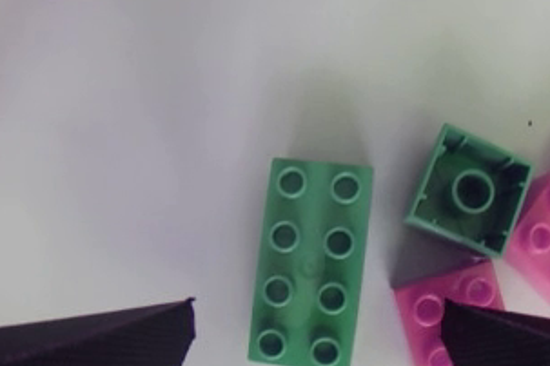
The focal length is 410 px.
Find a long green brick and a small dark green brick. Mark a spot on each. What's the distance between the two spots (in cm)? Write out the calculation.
Long green brick: at (313, 265), depth ≈ 12.0 cm
Small dark green brick: at (467, 192), depth ≈ 12.3 cm
Gap in the image plane ≈ 5.2 cm
Depth gap = 12.3 - 12.0 = 0.3 cm
Total distance = sqrt(gap in the image plane^2 + depth gap^2) = sqrt(5.2^2 + 0.3^2) = 5.2 cm
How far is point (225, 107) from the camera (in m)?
0.150
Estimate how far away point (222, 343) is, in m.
0.138
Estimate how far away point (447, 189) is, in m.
0.121
